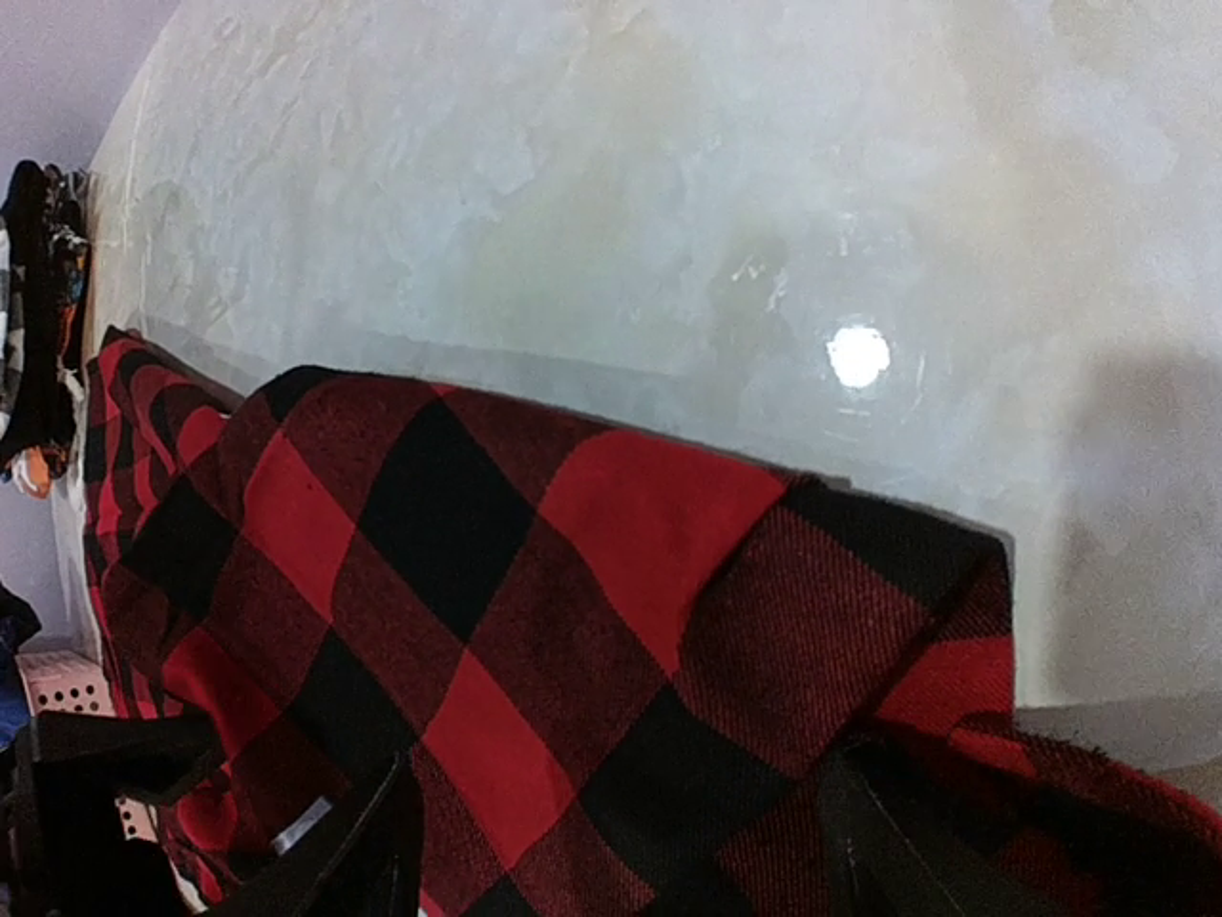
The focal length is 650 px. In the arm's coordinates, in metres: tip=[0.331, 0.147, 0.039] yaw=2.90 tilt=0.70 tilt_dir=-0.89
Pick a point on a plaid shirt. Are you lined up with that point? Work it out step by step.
Plaid shirt: at (617, 635)
Going straight down, the gripper lands at: (652, 768)
Error right in the image ≈ -0.008 m
Error up in the image ≈ 0.023 m
Image right, in the arm's axes = (cos(yaw), sin(yaw)) = (cos(2.90), sin(2.90)) = (-0.971, 0.239)
Image up, in the arm's axes = (-sin(yaw), cos(yaw)) = (-0.239, -0.971)
Move = error right × image right + error up × image up = -0.008 × (-0.971, 0.239) + 0.023 × (-0.239, -0.971) = (0.002, -0.024) m
Goal = tip + move = (0.331, 0.147) + (0.002, -0.024) = (0.333, 0.123) m
Length of the move = √(0.002² + (-0.024)²) = 0.024 m
Lined up (within 0.02 m)? 0.024 ≥ 0.02, so no
